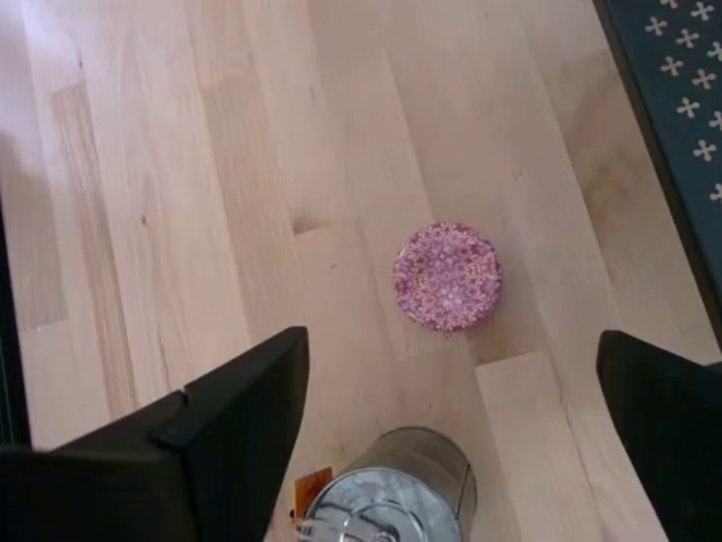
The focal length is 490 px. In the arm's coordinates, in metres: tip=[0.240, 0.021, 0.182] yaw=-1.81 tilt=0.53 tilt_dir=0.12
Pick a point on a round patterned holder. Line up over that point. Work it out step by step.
Round patterned holder: at (447, 270)
Going straight down, the gripper lands at: (494, 339)
Offset right in the picture ≈ -0.024 m
Offset up in the picture ≈ 0.039 m
Picture right, in the arm's axes = (cos(yaw), sin(yaw)) = (cos(-1.81), sin(-1.81)) = (-0.237, -0.972)
Picture up, in the arm's axes = (-sin(yaw), cos(yaw)) = (0.972, -0.237)
Move = offset right × picture right + offset up × picture up = -0.024 × (-0.237, -0.972) + 0.039 × (0.972, -0.237) = (0.044, 0.014) m
New position = tip + move = (0.240, 0.021) + (0.044, 0.014) = (0.284, 0.035) m
Length of the move = √(0.044² + 0.014²) = 0.046 m
Lined up before moving (within 0.02 m)? 0.046 ≥ 0.02, so no
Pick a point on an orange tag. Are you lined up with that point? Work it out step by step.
Orange tag: at (310, 484)
Going straight down, the gripper lands at: (494, 339)
Offset right in the picture ≈ -0.087 m
Offset up in the picture ≈ -0.070 m
Picture right, in the arm's axes = (cos(yaw), sin(yaw)) = (cos(-1.81), sin(-1.81)) = (-0.237, -0.972)
Picture up, in the arm's axes = (-sin(yaw), cos(yaw)) = (0.972, -0.237)
Move = offset right × picture right + offset up × picture up = -0.087 × (-0.237, -0.972) + (-0.070) × (0.972, -0.237) = (-0.047, 0.101) m
New position = tip + move = (0.240, 0.021) + (-0.047, 0.101) = (0.193, 0.122) m
Length of the move = √((-0.047)² + 0.101²) = 0.111 m
Lined up (within 0.02 m)? 0.111 ≥ 0.02, so no
